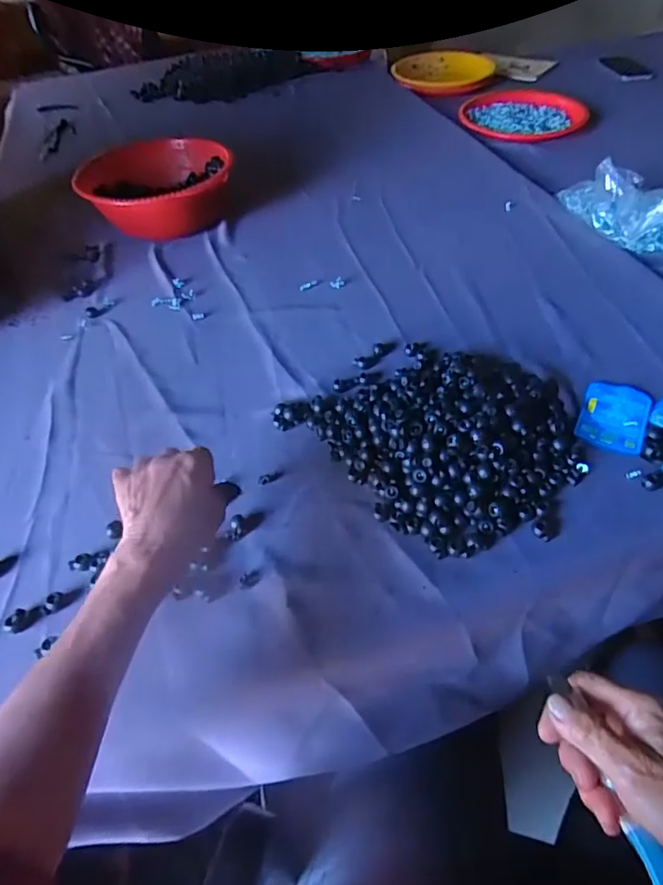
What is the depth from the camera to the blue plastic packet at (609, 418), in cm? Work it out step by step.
Edges: (581, 408), (648, 425)
True span parallel to the image plane ≈ 7.1 cm
Apparent span = √((648 − 581)² + (425 − 408)²) = 69 px
Focal length ≈ 540 px
Depth = focal length × true span / apparent span = 540 × 7.1 / 69 = 55.6 cm
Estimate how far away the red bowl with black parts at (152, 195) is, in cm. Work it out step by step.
Edges: (71, 187), (227, 187)
True span parallel to the image plane ≈ 25.6 cm
Apparent span = 227 − 71 = 156 px
Depth = focal length × true span / apparent span = 540 × 25.6 / 156 = 88.6 cm
